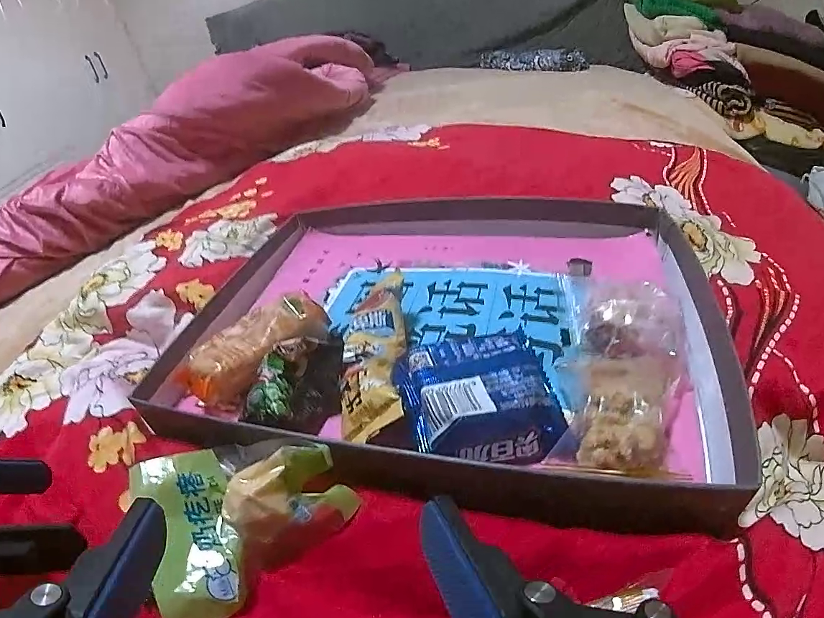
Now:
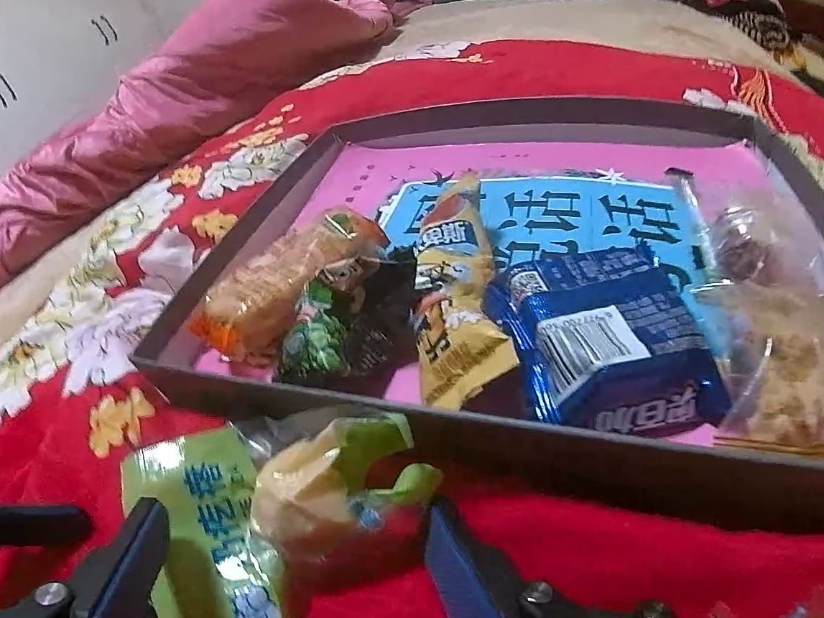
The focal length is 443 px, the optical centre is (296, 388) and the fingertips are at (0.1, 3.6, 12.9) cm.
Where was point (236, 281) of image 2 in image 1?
[214, 346]
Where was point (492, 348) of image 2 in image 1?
[388, 405]
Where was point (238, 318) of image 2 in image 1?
[214, 375]
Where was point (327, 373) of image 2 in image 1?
[277, 417]
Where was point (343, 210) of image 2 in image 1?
[298, 295]
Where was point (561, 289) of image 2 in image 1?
[443, 365]
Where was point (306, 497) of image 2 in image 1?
[261, 494]
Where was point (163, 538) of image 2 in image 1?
[159, 527]
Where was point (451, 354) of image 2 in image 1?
[362, 408]
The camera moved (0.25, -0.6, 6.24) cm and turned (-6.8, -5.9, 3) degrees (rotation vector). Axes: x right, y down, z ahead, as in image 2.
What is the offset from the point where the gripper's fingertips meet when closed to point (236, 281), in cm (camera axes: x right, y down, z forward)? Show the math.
In image 1: (214, 346)
Lens distortion: small
With the camera's turn undone = (214, 346) rotated by (6.8, 5.9, -3) degrees = (256, 296)
Disparity in x = 256 − 236 = 20 px
Pixels from centre = 256 − 296 = -40 px
Depth = (focal length × move right − pixels from centre × move ahead) ÷ disparity = (443 × 0.25 − (-40) × 6.24) ÷ 20 = (110.75 − (-249.6)) ÷ 20 = 360.35 ÷ 20 = 18.0 cm
Right of the camera = (x − centre x) × depth ÷ focal length = (236 − 296) × 18.0 ÷ 443 = -2.4 cm
Down from the camera = (y − centre y) × depth ÷ focal length = (281 − 388) × 18.0 ÷ 443 = -4.3 cm
Offset = (right, down, depth) − fingertips = (-2.4, -4.3, 18.0) − (0.1, 3.6, 12.9) = (-2.5, -7.9, 5.1) cm
Would closing now pinch that exact spot? no
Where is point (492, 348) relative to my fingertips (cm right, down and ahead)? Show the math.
In image 1: (388, 405)
Lens distortion: too large to triangulate
Depth by eye ≈ 11.3 cm
Right of the camera ≈ 5.4 cm
Down from the camera ≈ -1.1 cm
Offset = (right, down, depth) − fingertips = (5.4, -1.1, 11.3) − (0.1, 3.6, 12.9) = (5.3, -4.7, -1.6) cm
Would closing now pinch that exact spot? no
